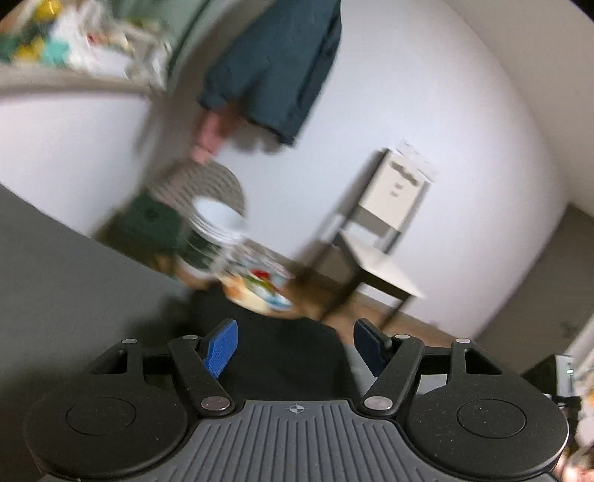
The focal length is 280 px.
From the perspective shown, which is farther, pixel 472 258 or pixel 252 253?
pixel 472 258

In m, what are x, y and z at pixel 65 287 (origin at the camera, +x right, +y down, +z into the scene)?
(-0.225, 0.031, 0.200)

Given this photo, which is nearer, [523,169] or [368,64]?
[368,64]

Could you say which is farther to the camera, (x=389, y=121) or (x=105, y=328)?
(x=389, y=121)

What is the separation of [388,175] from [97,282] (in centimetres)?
135.2

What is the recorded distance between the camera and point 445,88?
116.3 centimetres

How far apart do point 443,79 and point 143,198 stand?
1.59m

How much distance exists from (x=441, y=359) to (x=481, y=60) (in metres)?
1.92

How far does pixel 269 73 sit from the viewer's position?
70.9 centimetres

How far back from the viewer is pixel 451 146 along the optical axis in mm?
1330

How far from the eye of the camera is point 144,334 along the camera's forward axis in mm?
228

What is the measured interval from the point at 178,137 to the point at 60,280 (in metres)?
1.06

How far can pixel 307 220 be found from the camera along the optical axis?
4.764 feet

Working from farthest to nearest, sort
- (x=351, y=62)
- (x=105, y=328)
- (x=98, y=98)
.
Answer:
1. (x=351, y=62)
2. (x=98, y=98)
3. (x=105, y=328)

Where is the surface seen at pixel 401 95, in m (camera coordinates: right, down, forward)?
(0.542, -0.824, 1.170)

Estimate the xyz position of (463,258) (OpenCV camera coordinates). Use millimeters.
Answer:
(1184, 19, 1697)

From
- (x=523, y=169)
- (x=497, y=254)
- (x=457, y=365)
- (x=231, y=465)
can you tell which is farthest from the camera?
(x=497, y=254)

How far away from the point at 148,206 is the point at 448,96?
1.59m

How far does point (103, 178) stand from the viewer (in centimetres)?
73.0

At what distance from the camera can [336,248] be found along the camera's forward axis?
143.4cm

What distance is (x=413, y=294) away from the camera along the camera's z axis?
1.19m

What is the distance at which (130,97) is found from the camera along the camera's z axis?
613 millimetres

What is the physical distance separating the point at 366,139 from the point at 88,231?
1298 mm
